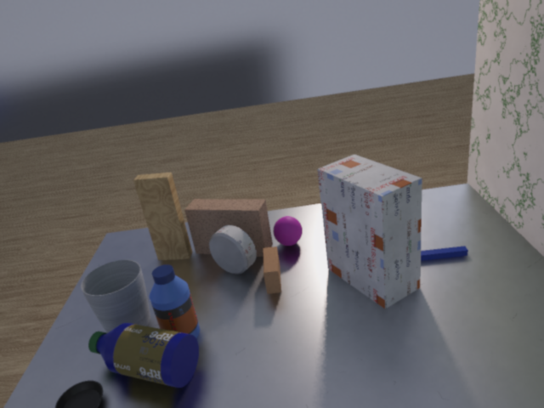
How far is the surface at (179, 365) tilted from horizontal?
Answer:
About 90 deg.
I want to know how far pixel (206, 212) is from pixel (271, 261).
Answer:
About 7 inches.
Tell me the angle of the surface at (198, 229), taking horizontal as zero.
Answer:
About 90 deg.
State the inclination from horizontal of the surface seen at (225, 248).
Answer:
About 90 deg.
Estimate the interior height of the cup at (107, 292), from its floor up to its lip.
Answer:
About 3 inches.
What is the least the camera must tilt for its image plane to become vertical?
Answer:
About 27 deg.
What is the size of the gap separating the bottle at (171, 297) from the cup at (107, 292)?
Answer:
About 1 inch.
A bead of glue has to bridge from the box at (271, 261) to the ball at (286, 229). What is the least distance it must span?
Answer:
About 2 inches.
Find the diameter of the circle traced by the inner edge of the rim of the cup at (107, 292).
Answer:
About 3 inches.
